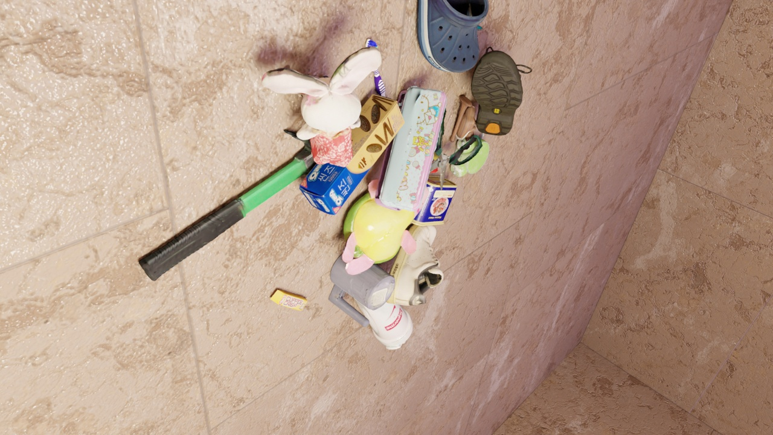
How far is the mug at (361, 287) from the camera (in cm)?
109.8
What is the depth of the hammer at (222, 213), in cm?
81.4
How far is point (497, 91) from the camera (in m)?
1.018
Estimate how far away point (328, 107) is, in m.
0.725
